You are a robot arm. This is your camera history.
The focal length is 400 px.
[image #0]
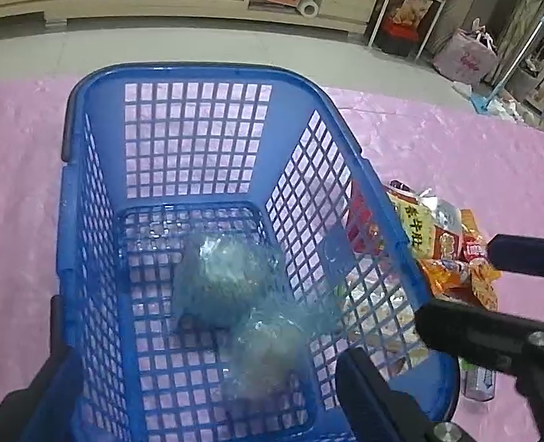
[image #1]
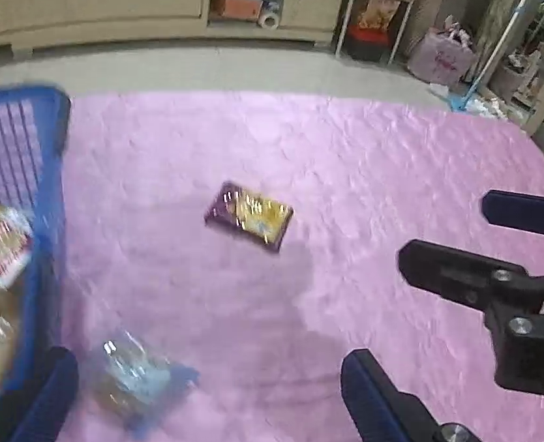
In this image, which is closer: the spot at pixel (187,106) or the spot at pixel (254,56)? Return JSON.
{"result": "spot at pixel (187,106)"}
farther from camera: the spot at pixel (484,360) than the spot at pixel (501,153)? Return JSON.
{"result": false}
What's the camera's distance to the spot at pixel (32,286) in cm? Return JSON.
{"result_cm": 15.7}
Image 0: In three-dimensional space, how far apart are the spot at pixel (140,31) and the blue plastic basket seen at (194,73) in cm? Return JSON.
{"result_cm": 130.2}
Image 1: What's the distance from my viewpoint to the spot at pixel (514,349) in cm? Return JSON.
{"result_cm": 8.9}
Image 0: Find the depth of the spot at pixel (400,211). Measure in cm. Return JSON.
{"result_cm": 35.4}
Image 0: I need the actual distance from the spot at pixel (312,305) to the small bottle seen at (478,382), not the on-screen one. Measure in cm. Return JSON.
{"result_cm": 17.1}
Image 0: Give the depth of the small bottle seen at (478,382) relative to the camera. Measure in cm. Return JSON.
{"result_cm": 28.8}
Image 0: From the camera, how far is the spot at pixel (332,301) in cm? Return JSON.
{"result_cm": 25.5}
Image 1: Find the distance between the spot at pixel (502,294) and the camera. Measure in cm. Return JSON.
{"result_cm": 11.3}
